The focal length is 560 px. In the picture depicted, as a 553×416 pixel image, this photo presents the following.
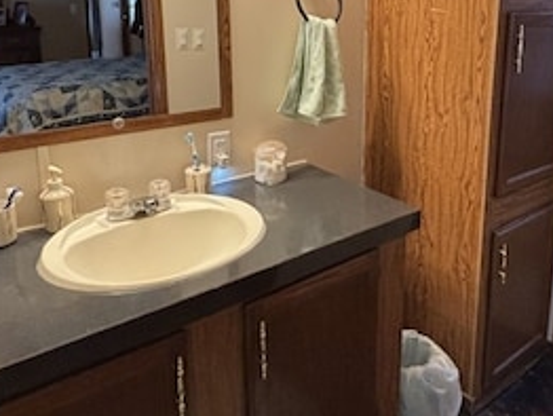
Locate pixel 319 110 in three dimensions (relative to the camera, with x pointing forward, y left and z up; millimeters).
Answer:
(1789, -149, 323)

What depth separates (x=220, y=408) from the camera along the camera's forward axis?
56.0 inches

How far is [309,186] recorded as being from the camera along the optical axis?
1790 millimetres

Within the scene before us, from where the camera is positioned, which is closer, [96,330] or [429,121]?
[96,330]

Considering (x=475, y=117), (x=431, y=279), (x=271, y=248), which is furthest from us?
(x=431, y=279)

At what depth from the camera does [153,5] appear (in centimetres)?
158

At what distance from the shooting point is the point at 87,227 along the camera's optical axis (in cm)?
153

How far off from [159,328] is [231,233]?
1.39 feet

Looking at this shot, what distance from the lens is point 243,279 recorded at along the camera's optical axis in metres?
1.29

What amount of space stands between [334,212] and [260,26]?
66 centimetres

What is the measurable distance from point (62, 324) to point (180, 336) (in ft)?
0.76

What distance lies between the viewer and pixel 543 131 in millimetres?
1831

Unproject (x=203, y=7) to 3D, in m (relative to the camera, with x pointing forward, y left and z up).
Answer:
(1.66, 0.21, 0.61)

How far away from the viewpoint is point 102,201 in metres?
1.67

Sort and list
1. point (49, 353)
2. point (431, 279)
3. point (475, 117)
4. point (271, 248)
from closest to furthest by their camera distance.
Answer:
point (49, 353)
point (271, 248)
point (475, 117)
point (431, 279)

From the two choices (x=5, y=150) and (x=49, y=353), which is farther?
(x=5, y=150)

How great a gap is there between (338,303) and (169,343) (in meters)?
0.46

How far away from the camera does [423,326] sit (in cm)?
215

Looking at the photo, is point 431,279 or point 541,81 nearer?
point 541,81

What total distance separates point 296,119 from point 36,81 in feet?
2.61

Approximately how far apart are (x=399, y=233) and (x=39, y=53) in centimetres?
104

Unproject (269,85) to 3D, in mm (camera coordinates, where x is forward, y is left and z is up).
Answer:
(1857, 16, 419)

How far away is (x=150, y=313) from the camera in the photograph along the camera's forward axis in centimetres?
119
